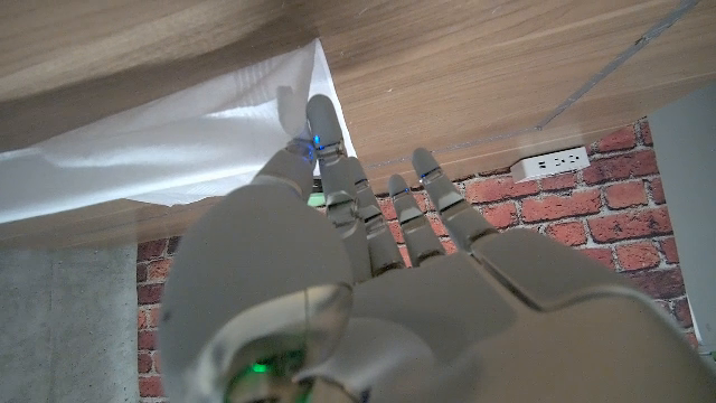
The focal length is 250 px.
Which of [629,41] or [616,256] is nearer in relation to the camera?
[629,41]

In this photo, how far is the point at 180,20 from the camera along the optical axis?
15.2cm

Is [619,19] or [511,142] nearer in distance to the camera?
[619,19]

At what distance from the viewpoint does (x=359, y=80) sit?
9.06 inches

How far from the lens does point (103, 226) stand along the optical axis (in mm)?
581

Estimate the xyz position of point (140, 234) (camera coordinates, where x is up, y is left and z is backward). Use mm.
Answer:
(-73, 624, -734)

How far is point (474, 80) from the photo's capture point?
0.261m

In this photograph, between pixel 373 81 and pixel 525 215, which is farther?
pixel 525 215

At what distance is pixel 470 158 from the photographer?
1.774 feet

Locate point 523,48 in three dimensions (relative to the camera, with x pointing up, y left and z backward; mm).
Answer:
(132, -155, -226)

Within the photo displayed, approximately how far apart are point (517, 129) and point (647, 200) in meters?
0.517

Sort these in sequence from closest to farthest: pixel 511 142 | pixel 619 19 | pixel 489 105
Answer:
pixel 619 19 < pixel 489 105 < pixel 511 142

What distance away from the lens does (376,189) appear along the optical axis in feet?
2.212

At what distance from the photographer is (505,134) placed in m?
0.436

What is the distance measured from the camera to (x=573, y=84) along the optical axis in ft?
0.999

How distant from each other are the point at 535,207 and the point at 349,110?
0.645 m

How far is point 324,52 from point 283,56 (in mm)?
32

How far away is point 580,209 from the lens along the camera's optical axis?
2.140ft

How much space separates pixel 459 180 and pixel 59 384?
1.247 metres

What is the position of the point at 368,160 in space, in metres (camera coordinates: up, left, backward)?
(0.077, -0.029, -0.444)

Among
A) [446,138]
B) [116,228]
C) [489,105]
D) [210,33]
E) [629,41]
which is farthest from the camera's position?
[116,228]

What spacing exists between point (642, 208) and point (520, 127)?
1.685ft

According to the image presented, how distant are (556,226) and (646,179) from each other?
0.766ft
